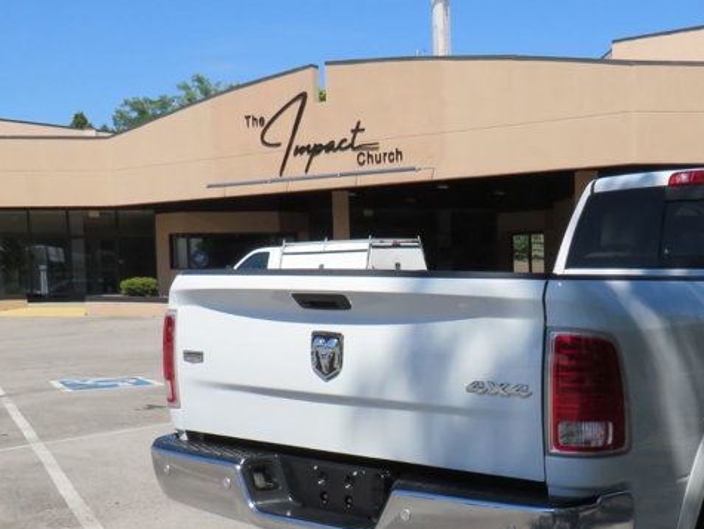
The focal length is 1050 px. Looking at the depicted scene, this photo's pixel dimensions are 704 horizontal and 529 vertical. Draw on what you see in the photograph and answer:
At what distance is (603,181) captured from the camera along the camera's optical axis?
19.5ft

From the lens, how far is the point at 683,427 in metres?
3.35

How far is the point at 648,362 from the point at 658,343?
0.09m

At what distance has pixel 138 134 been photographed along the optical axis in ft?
120

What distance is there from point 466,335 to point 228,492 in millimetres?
1240

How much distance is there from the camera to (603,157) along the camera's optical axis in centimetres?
2526

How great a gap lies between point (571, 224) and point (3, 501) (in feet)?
15.0

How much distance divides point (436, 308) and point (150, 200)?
34120 mm

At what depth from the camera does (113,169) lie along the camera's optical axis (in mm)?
37924

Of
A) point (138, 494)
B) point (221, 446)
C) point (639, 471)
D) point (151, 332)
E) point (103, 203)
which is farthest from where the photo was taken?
point (103, 203)

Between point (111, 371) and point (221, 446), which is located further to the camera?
point (111, 371)

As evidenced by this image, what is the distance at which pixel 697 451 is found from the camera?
3.40m

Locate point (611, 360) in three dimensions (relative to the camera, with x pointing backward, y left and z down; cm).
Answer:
(-312, -79, 29)

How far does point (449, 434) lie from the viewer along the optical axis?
3395mm

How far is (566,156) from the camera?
2591 centimetres

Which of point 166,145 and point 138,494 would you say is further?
point 166,145

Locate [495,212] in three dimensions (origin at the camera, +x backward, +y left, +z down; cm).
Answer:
(-3800, -521, -189)

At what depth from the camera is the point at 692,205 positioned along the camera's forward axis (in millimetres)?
5442

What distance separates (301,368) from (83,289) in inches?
1508

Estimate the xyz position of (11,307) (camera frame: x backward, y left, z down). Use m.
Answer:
(-39.33, 11.91, 1.63)

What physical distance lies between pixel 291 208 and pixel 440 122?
1047 centimetres

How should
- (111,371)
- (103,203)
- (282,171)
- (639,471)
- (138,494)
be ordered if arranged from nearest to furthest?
(639,471), (138,494), (111,371), (282,171), (103,203)

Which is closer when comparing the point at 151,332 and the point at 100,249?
the point at 151,332
